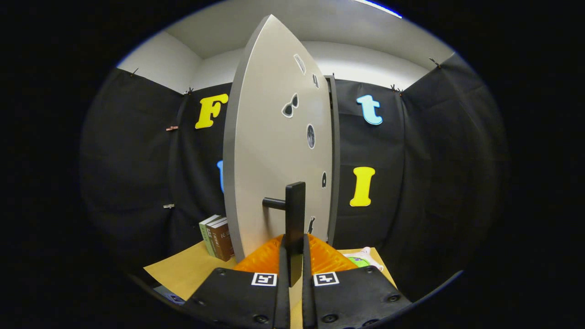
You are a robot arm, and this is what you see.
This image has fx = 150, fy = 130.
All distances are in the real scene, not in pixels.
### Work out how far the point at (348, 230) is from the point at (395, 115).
The distance is about 945mm.

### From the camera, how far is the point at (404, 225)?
Maybe 769mm.

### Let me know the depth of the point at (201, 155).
It's about 840mm away.

